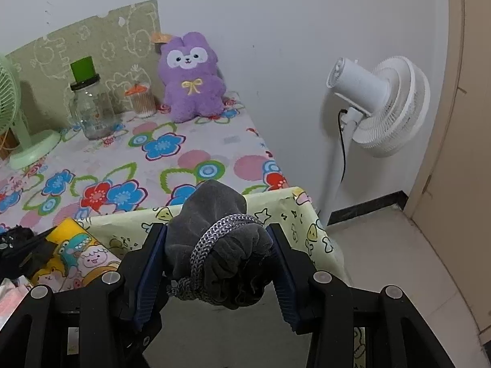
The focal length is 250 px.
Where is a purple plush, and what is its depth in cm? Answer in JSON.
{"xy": [192, 78], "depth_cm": 50.1}
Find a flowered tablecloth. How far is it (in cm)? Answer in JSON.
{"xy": [178, 157], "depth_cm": 41.8}
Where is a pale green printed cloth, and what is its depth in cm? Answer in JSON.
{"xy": [283, 213], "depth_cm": 18.7}
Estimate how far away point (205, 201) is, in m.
0.117
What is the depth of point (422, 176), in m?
0.879
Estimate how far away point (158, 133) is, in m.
0.502
